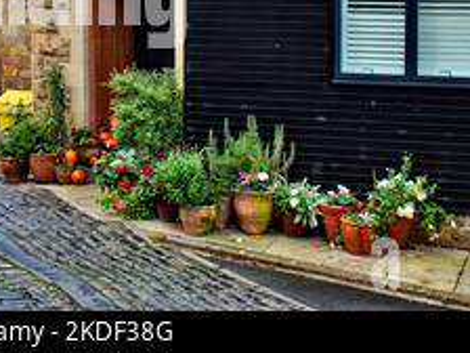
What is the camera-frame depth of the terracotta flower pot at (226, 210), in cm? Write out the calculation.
Opposite edges: (225, 193), (225, 228)
True span across the line of sight ≈ 35.0 cm
Span in pixels = 228 - 193 = 35 px
Focal length ≈ 1240 px
Distance = focal length · true span / span in pixels = 1240 · 35.0 / 35 = 1240.0 cm
